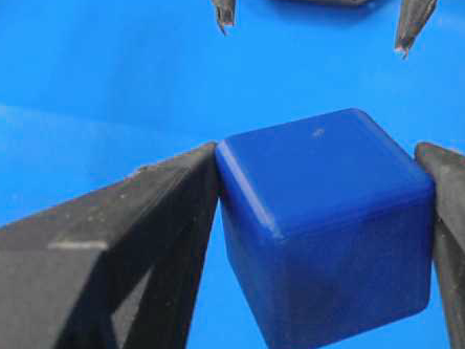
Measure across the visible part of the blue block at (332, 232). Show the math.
Physical size ≈ 4.8 cm
Edges: (307, 118), (356, 334)
Size in pixels = sqrt((356 - 307)^2 + (334 - 118)^2) = 221 px
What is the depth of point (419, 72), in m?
0.492
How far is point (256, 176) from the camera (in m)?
0.136
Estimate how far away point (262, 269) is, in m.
0.130
